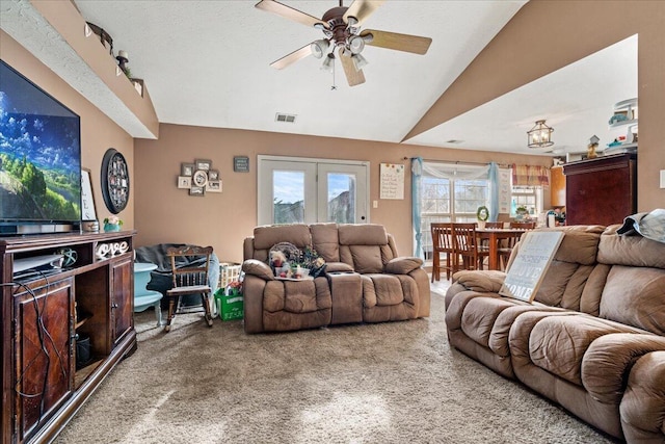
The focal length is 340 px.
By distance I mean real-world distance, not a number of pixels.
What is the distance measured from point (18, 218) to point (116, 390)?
3.61 feet

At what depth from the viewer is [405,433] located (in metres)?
1.61

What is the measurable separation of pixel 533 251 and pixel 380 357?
1.38 meters

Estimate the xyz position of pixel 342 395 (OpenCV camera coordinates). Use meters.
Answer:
(0.06, 0.99, 1.95)

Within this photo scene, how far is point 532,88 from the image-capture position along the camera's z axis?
11.8 feet

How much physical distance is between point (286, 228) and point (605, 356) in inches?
112

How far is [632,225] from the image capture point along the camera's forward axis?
1.99 m

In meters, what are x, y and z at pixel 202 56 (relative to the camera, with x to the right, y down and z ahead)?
(-1.39, -1.76, 3.66)

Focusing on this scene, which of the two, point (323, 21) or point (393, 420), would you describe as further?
point (323, 21)

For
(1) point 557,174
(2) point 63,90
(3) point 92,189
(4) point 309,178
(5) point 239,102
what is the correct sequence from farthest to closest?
1. (1) point 557,174
2. (4) point 309,178
3. (5) point 239,102
4. (3) point 92,189
5. (2) point 63,90

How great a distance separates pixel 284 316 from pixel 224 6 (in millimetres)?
2809

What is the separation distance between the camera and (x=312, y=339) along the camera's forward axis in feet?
9.52

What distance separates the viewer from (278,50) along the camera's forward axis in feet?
12.0

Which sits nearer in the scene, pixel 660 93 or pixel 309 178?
pixel 660 93

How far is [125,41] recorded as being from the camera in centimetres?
329

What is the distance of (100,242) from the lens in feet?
7.07

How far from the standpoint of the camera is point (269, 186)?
523cm

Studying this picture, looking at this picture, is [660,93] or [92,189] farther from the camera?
[92,189]

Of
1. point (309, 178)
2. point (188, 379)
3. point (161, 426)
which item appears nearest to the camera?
point (161, 426)

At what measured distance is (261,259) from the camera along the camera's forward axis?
11.6 ft

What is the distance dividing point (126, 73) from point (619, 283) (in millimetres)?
4316

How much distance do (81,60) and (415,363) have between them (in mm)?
3106

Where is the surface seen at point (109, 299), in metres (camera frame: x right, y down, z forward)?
(-1.41, 0.49, 2.17)
